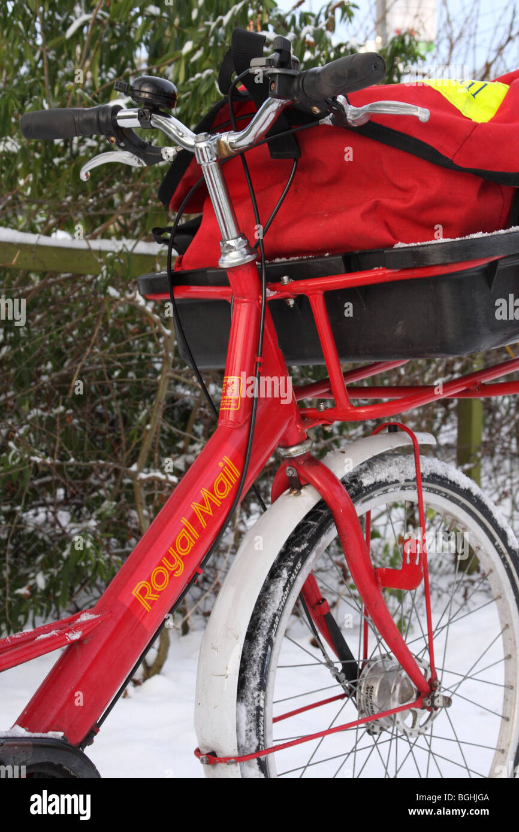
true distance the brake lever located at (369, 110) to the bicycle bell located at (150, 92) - 1 foot
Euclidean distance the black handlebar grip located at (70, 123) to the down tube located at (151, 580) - 2 feet
